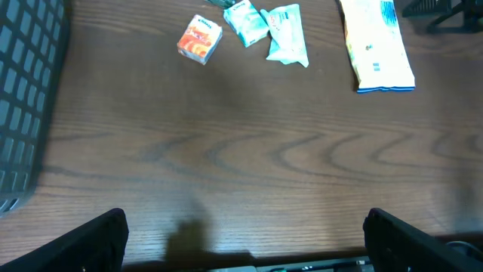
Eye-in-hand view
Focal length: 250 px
Can you tell whether the orange box is broader than 120 millimeters? (Y/N)
N.

Estimate depth: the orange box. Measure in mm.
Depth: 418 millimeters.

